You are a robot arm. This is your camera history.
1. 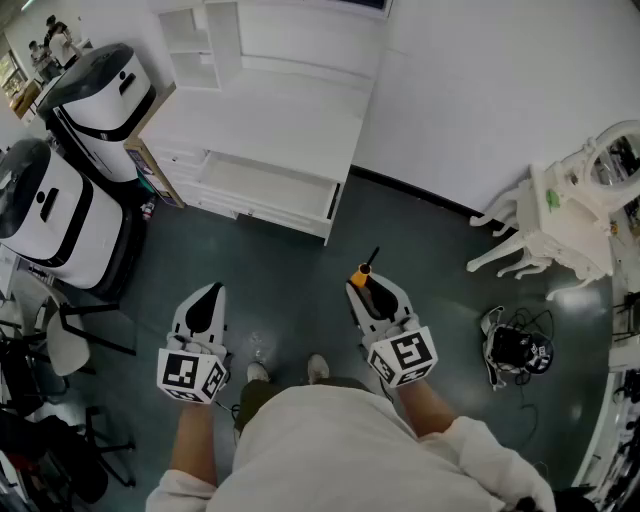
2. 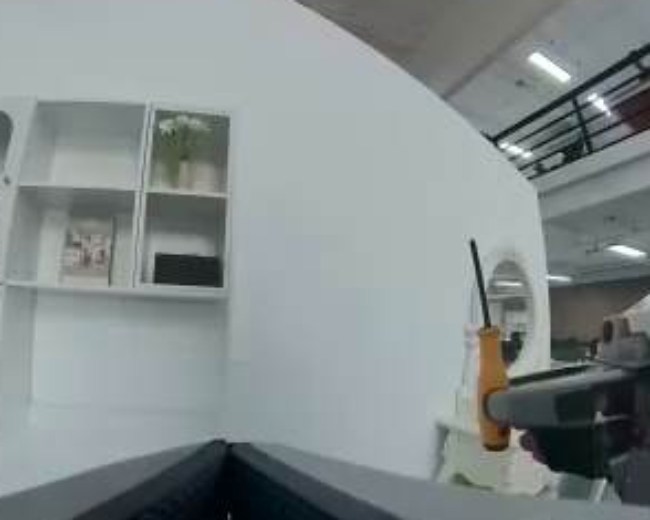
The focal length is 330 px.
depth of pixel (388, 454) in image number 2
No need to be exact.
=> 136 centimeters or so.
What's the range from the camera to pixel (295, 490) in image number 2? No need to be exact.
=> Roughly 7 centimeters from the viewpoint.
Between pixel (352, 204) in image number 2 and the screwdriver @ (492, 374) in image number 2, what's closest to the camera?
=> It looks like the screwdriver @ (492, 374) in image number 2 is nearer.
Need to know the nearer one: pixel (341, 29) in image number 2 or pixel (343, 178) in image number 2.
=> Pixel (343, 178) in image number 2, I think.
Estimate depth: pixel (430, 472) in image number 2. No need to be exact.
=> Somewhere near 145 centimeters.
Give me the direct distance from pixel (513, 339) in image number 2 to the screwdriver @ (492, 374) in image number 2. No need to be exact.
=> Around 187 centimeters.
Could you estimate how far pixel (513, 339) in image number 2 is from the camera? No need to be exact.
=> It's 184 centimeters away.
